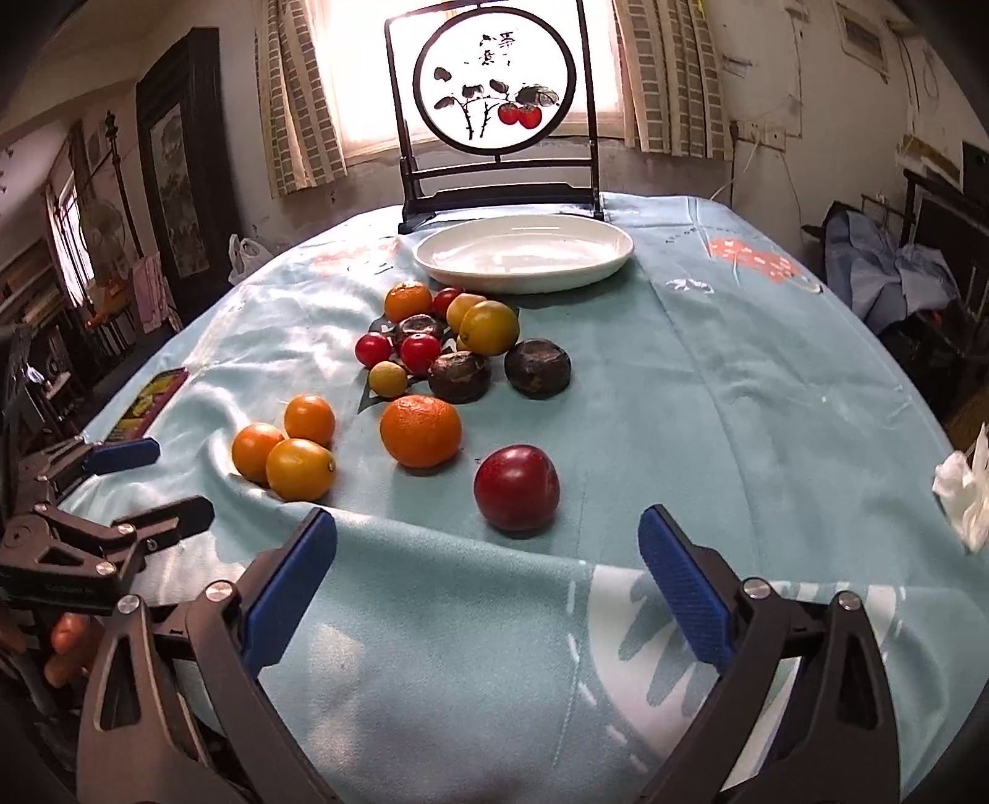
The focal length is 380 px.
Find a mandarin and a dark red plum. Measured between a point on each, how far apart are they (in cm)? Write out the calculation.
Mandarin: pixel (420, 431), depth ≈ 19.4 cm
Dark red plum: pixel (516, 488), depth ≈ 15.6 cm
Difference in the image plane ≈ 5.1 cm
Depth difference = 19.4 - 15.6 = 3.8 cm
Distance = √(difference in the image plane² + depth difference²) = √(5.1² + 3.8²) = 6.4 cm
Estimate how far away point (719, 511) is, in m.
0.16
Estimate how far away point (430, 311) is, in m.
0.34
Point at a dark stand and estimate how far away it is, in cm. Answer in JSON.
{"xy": [494, 117], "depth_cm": 52.7}
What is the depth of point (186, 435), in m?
0.26
